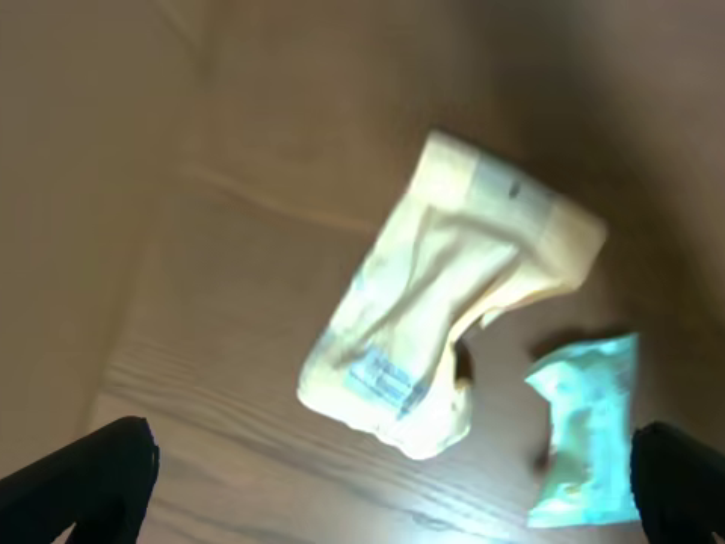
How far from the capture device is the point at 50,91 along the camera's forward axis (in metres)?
0.475

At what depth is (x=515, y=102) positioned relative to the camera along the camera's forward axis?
376mm

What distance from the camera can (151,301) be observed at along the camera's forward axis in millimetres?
427

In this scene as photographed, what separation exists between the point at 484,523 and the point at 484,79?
0.337m

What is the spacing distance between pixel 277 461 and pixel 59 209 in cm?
30.1

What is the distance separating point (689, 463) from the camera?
0.073 metres

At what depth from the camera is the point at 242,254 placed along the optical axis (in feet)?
1.357

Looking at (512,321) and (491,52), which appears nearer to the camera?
(512,321)

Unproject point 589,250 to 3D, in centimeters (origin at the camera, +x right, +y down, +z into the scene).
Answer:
(14.0, -1.4, 29.4)

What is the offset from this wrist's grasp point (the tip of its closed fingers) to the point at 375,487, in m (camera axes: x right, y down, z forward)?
(0.005, 0.129, 0.274)

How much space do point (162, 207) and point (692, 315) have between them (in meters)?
0.429

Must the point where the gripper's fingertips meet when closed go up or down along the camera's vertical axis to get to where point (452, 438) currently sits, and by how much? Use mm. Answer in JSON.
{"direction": "down", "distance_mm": 83}

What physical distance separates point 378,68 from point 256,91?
10.8 centimetres

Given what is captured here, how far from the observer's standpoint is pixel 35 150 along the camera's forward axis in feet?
1.547

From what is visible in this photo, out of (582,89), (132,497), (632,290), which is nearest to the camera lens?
(132,497)

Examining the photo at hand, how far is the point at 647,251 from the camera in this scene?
344 mm

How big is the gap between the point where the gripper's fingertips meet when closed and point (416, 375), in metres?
0.238

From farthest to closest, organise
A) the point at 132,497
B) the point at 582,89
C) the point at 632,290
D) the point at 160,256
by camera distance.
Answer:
the point at 160,256 → the point at 582,89 → the point at 632,290 → the point at 132,497

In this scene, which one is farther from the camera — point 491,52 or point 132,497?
point 491,52

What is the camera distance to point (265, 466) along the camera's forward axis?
0.390 metres

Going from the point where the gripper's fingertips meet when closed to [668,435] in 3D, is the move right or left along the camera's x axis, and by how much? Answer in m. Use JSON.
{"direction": "right", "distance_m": 0.047}

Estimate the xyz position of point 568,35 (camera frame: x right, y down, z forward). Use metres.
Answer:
(0.162, -0.185, 0.373)

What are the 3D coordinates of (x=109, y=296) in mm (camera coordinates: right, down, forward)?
(-219, 22, 437)

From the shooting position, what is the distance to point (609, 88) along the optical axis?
362 millimetres

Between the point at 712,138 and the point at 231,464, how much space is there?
1.452 ft

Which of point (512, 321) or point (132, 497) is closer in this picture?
point (132, 497)

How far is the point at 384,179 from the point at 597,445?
24.4cm
